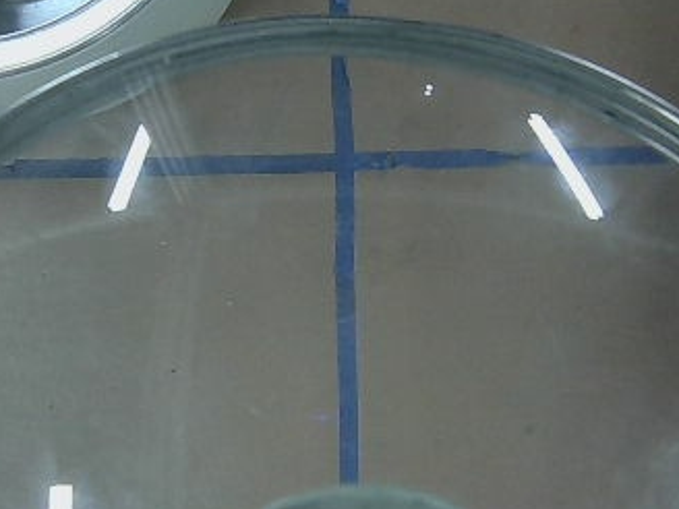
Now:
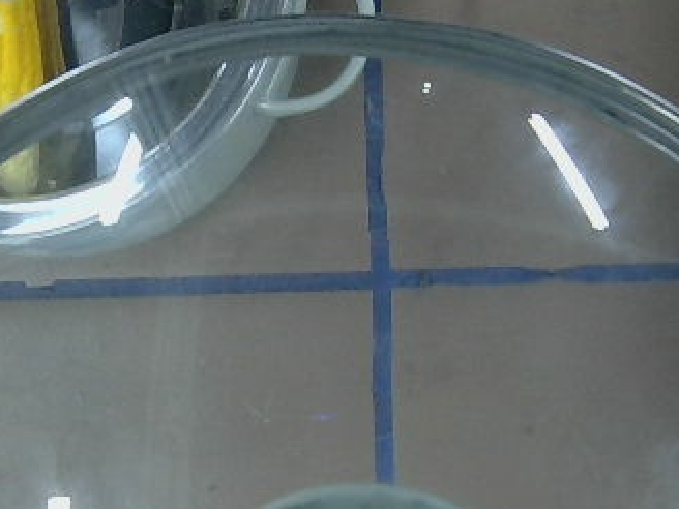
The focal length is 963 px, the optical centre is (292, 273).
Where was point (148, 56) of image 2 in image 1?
moved
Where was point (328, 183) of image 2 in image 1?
[291, 62]
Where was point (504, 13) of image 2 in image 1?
out of view
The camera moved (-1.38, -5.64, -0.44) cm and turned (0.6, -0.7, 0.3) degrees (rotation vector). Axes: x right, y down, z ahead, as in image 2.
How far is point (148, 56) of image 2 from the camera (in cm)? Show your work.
In image 1: it moved, so can't triangulate
Depth ≈ 19.7 cm
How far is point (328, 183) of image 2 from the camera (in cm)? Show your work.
In image 1: (291, 62)
Lens distortion: small
Without the rotation = (291, 62) rotated by (-0.6, 0.7, -0.3) degrees = (302, 73)
Disparity in y = 73 - 183 = -110 px
Pixels from centre = 73 - 273 = -200 px
Depth = (focal length * move down - pixels from centre * move ahead) / disparity = (963 * (-5.64) - (-200) * (-0.44)) / (-110) = (-5431.32 - 88) / (-110) = -5519.32 / (-110) = 50.2 cm
